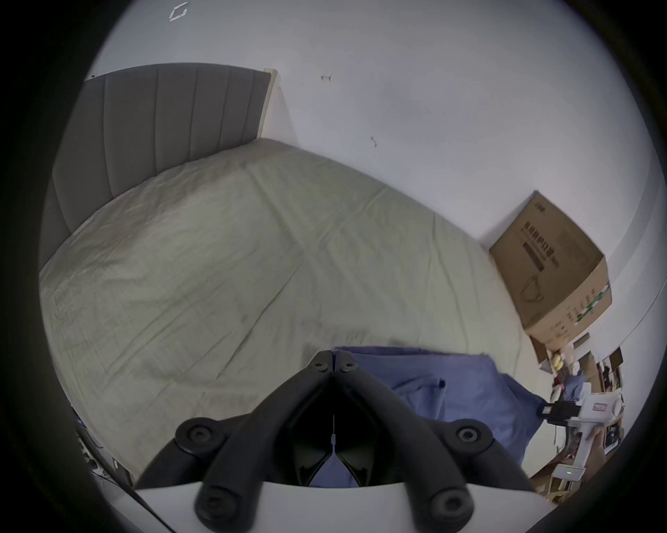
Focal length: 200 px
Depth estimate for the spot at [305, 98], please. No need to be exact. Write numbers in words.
Seven hundred thirteen millimetres
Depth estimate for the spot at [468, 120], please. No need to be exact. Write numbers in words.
Five hundred ninety-five millimetres
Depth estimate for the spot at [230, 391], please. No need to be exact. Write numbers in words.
One hundred eighty-six millimetres
